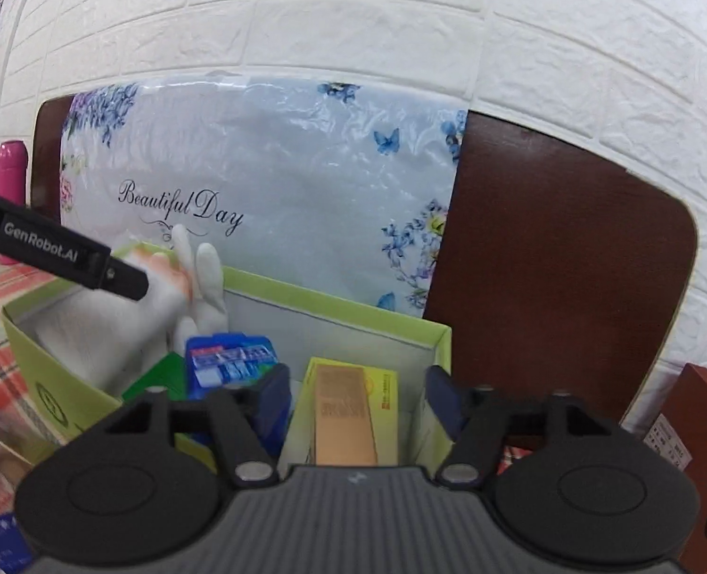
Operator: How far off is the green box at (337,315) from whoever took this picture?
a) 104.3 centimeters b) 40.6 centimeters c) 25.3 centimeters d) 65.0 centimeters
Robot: c
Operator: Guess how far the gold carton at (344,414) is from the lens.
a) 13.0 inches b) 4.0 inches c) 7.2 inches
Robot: c
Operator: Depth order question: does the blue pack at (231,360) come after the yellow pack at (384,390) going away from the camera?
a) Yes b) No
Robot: b
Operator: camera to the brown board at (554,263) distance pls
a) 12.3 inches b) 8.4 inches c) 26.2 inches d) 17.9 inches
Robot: b
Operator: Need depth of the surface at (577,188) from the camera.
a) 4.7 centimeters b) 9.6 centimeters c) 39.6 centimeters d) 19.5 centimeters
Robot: d
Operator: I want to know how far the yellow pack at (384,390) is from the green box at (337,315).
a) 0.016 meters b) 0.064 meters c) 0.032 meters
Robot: b
